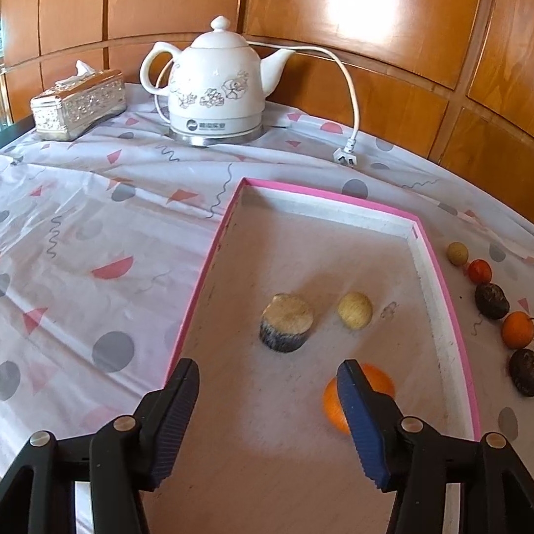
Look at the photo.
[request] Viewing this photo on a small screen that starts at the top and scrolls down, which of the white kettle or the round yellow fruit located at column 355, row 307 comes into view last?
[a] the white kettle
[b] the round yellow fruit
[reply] b
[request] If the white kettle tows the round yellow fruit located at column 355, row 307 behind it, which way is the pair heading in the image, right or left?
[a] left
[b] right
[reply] a
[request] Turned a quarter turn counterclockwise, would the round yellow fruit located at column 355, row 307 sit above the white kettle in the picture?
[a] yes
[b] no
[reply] a
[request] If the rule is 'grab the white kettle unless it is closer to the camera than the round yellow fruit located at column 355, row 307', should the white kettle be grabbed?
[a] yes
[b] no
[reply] a
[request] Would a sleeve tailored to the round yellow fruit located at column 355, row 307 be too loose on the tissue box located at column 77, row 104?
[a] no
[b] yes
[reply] a
